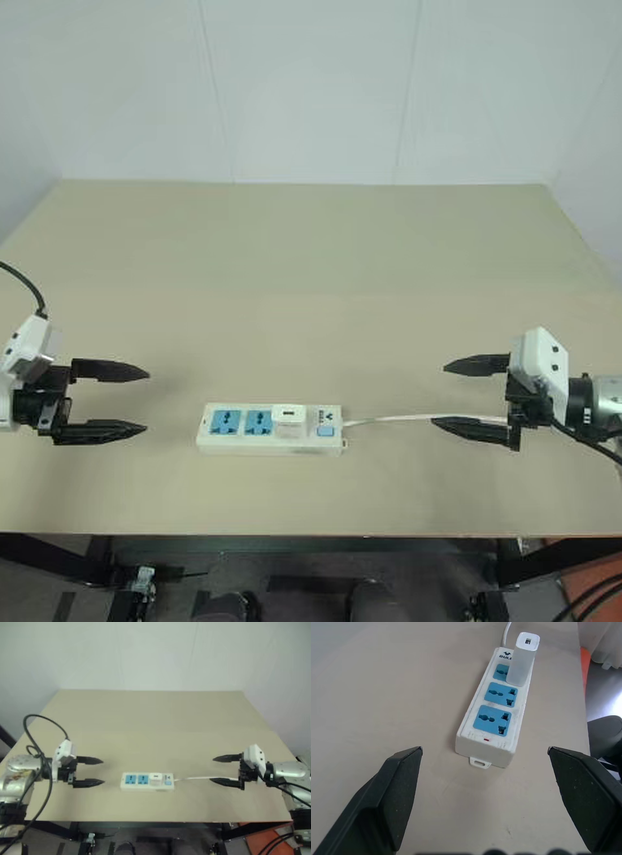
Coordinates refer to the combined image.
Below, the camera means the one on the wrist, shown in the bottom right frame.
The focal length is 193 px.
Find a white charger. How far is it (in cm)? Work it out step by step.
Location: (523, 661)
Endpoints: (512, 656), (533, 662)
Size in pixels = √((533 - 512)² + (662 - 656)²) = 22 px
Actual size ≈ 2.3 cm
Depth = focal length · actual size / size in pixels = 193 · 2.3 / 22 = 20.2 cm
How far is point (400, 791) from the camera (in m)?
0.072
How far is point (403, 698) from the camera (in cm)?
25.6
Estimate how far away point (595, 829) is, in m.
0.066
